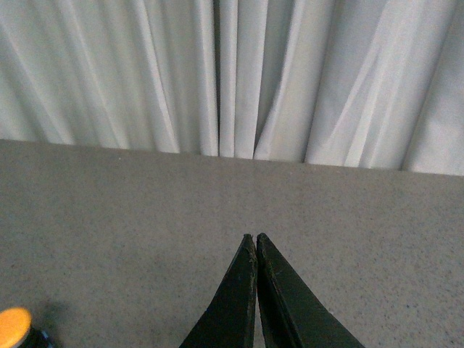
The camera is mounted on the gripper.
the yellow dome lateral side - left
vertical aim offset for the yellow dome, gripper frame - down: 6.5in
